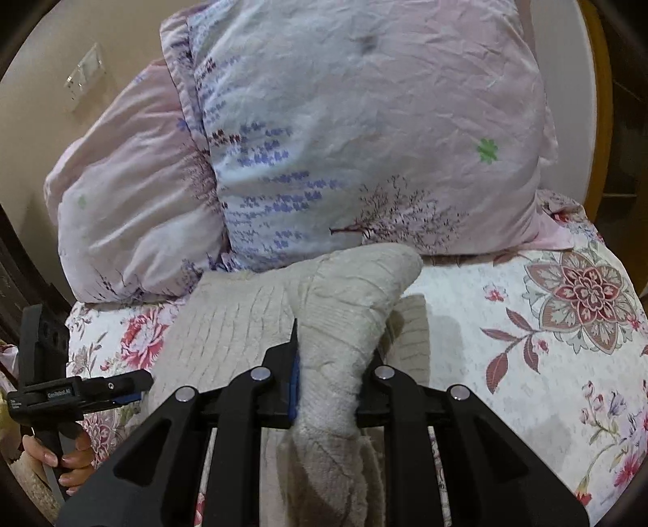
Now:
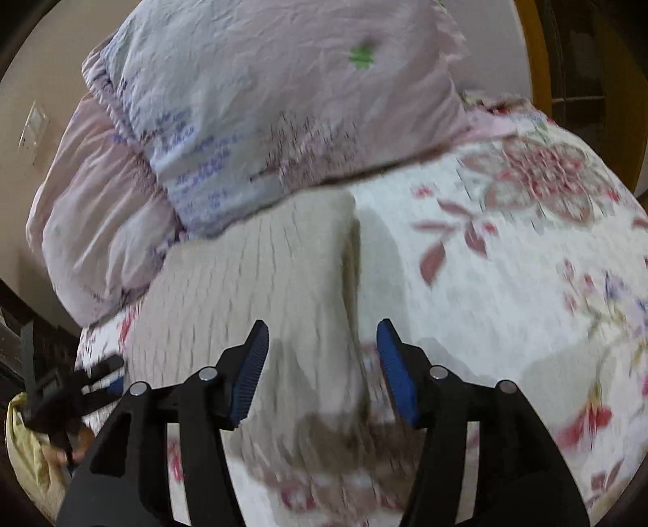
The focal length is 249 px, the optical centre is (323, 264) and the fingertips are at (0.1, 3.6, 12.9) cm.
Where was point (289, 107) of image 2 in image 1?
[404, 174]
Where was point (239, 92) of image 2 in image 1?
[358, 137]
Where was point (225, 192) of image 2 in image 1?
[298, 234]
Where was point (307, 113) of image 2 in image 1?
[419, 187]
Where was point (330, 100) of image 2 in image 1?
[445, 182]
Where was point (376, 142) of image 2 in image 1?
[467, 236]
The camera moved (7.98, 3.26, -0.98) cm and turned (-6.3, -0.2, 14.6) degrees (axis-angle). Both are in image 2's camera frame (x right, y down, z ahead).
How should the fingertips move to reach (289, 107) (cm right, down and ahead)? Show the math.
Match in image 1: (404, 174)
Lens distortion: too large to triangulate
Depth by eye ~ 20.1 cm
Right of the camera ~ -3.2 cm
Down from the camera ~ -15.0 cm
From the fingertips = (right, down, depth) - fingertips = (-3.2, -15.0, 20.1) - (0.1, 3.6, 12.9) = (-3.3, -18.6, 7.2) cm
Between the fingers? no
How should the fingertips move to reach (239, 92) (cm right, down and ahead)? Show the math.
Match in image 1: (358, 137)
Lens distortion: too large to triangulate
Depth by eye ~ 18.8 cm
Right of the camera ~ -8.1 cm
Down from the camera ~ -16.6 cm
From the fingertips = (right, down, depth) - fingertips = (-8.1, -16.6, 18.8) - (0.1, 3.6, 12.9) = (-8.2, -20.2, 5.9) cm
Between the fingers? no
